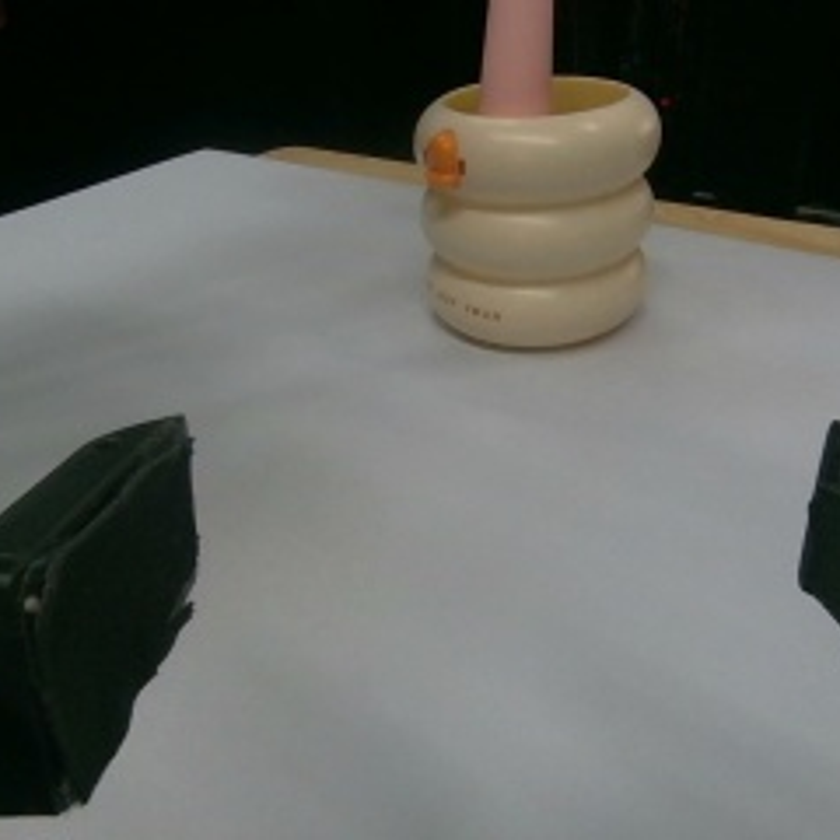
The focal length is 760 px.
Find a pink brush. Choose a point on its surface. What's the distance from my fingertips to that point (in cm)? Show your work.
Where the fingertips would meet: at (482, 464), depth ≈ 11.2 cm
Pink brush: at (530, 47), depth ≈ 30.0 cm
Ahead = object depth - fingertip depth = 30.0 - 11.2 = 18.8 cm
Right of the fingertips ≈ 3.4 cm
Down from the fingertips ≈ -15.4 cm
Distance = sqrt(ahead^2 + right^2 + down^2) = sqrt(18.8^2 + 3.4^2 + (-15.4)^2) = 24.5 cm
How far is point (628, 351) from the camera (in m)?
0.331
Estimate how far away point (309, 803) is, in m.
0.174
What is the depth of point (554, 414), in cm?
29.5
